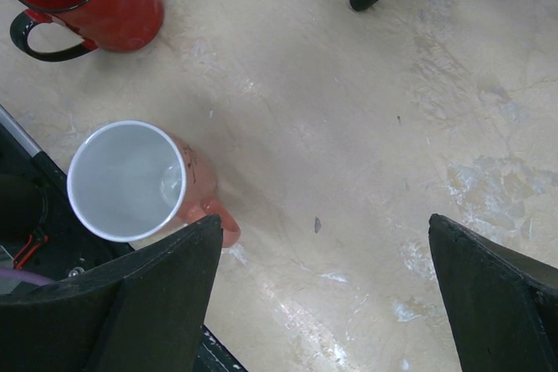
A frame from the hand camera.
Which gripper side, right or left, should face the pink mug at <130, 183> for a sideways push, as the camera sees it?
Left.
On a round trip from its current spot to the pink mug at <130, 183> and back, does the gripper's return leg head left in the camera view?
No.
